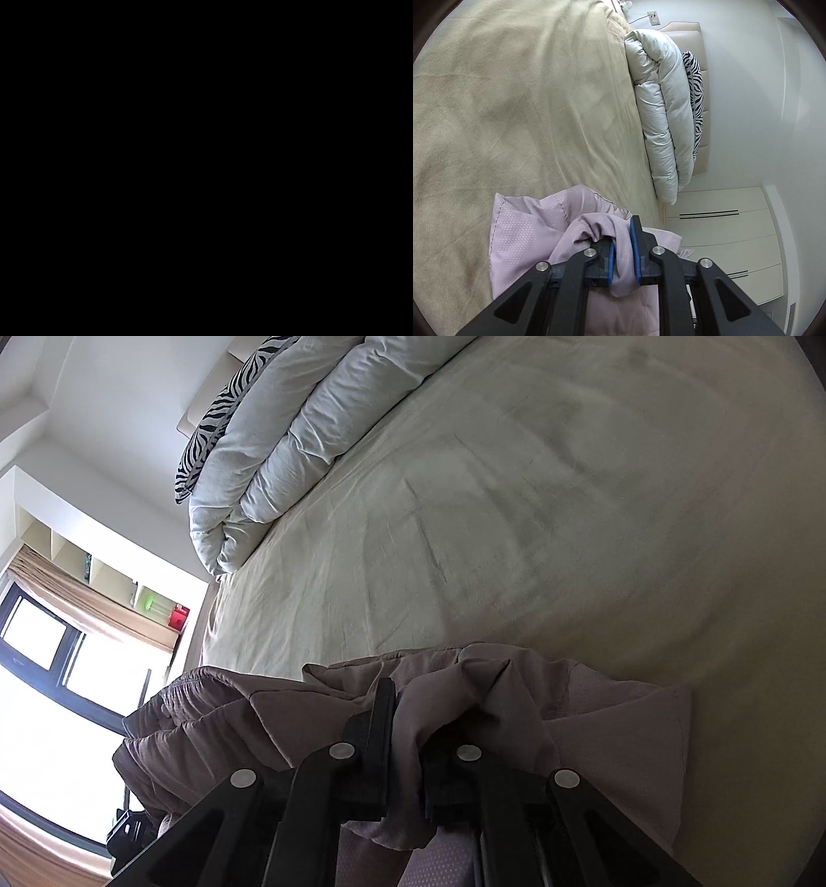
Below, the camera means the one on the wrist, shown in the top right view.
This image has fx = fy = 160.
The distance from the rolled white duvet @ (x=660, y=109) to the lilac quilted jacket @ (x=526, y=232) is 67.2 cm.
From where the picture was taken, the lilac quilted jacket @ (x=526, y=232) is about 8.0 cm away.
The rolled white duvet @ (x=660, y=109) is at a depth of 61.6 cm.
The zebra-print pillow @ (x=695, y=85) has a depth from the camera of 54.7 cm.
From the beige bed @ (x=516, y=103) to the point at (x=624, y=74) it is 43.9 cm.
